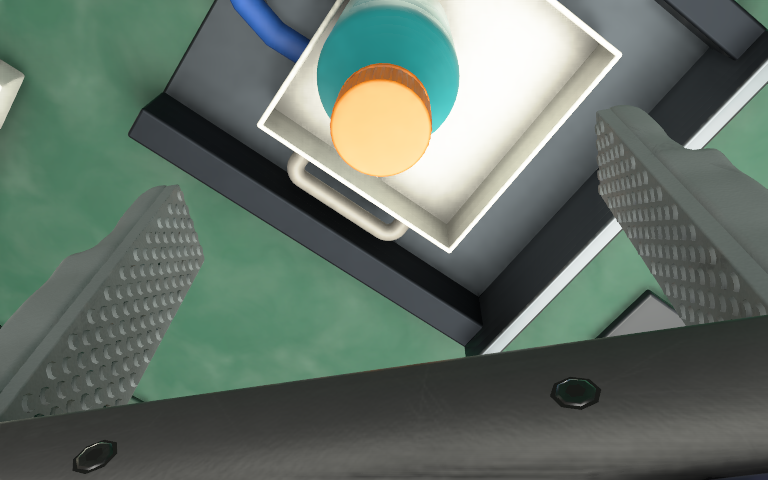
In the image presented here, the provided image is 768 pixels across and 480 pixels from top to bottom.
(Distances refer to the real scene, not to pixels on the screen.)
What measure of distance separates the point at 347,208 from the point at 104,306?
0.860ft

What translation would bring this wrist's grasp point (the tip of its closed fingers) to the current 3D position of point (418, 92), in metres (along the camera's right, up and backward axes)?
(0.010, 0.035, -0.041)

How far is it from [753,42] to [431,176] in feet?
0.588

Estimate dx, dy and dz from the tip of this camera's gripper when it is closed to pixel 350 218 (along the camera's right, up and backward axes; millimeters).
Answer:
(-21, -1, -213)

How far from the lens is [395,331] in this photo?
0.474 m

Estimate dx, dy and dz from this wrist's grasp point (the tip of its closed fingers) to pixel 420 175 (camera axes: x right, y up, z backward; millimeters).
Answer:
(20, 24, -222)

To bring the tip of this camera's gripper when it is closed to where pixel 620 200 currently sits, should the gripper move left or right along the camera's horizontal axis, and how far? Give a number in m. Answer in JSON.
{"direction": "right", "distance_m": 0.054}

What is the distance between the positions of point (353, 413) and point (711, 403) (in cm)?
3.4

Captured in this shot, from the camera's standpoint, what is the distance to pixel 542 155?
41.0 cm

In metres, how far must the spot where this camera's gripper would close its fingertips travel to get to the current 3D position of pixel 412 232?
0.252

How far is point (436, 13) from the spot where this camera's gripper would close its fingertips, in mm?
149

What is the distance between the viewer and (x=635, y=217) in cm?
15.1

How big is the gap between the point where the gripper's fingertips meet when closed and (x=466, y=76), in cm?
21.3

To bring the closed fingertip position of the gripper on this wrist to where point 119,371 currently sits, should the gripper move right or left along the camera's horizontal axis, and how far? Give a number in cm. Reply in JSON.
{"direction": "left", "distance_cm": 5.4}

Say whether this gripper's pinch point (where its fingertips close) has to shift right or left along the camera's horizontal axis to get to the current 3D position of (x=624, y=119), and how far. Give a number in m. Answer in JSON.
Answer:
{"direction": "right", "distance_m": 0.055}

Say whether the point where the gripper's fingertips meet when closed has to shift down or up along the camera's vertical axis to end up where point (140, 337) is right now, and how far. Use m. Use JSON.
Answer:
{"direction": "down", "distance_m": 0.035}

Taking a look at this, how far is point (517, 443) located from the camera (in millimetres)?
63

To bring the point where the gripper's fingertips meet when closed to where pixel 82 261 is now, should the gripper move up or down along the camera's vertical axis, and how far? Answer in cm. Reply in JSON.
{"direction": "down", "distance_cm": 1.8}

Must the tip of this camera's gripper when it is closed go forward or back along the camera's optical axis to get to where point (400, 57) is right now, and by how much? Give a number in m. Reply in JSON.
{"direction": "forward", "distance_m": 0.067}

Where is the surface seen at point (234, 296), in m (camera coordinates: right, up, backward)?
(-0.102, -0.038, -0.466)
